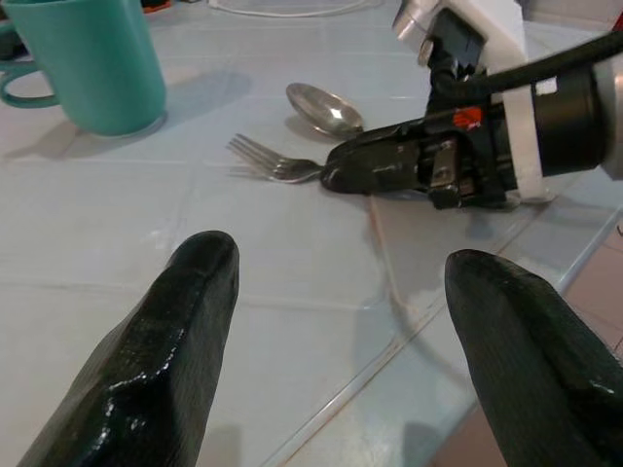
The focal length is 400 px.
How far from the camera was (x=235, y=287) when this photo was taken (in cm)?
9.8

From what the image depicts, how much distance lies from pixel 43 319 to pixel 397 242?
168 millimetres

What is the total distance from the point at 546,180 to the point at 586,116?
8.3 centimetres

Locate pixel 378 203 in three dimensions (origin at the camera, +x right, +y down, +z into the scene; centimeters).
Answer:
(3.6, -1.6, 22.0)

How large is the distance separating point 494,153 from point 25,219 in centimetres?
25.7

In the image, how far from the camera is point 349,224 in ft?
0.685

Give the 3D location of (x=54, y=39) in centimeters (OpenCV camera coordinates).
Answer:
(-15.8, -11.8, 24.1)

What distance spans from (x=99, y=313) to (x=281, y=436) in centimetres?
10.0

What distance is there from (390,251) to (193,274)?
133 mm

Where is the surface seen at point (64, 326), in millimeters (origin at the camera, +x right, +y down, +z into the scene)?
(-109, 41, 172)

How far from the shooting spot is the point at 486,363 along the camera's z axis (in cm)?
8.2

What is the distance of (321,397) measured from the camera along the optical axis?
0.143 m

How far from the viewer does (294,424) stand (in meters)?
0.136

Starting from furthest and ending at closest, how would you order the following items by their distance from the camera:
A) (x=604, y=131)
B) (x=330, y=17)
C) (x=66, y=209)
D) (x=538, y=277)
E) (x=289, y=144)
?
(x=330, y=17), (x=289, y=144), (x=66, y=209), (x=604, y=131), (x=538, y=277)

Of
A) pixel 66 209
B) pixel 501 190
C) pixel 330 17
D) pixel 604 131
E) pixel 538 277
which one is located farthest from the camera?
pixel 330 17

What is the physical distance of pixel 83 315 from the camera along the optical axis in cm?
17.6

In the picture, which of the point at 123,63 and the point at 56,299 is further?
the point at 123,63

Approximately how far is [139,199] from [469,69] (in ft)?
0.628

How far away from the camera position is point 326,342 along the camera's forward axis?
0.159 metres

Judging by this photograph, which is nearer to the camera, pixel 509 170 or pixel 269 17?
pixel 509 170

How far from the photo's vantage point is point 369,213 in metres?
0.214

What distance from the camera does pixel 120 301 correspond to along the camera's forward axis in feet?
0.594

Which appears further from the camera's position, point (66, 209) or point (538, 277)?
point (66, 209)
